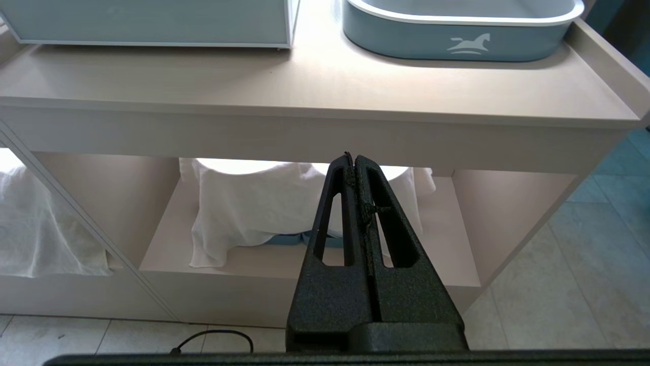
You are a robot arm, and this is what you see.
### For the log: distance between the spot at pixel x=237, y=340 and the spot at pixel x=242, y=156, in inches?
32.0 inches.

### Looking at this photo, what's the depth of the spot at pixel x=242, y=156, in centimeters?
47.0 centimeters.

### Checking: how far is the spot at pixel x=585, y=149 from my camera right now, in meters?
0.440 meters.

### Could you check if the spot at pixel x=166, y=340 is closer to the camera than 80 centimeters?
No.

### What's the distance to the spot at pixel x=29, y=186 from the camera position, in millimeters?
718 millimeters.

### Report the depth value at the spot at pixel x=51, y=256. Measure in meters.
0.776 meters.

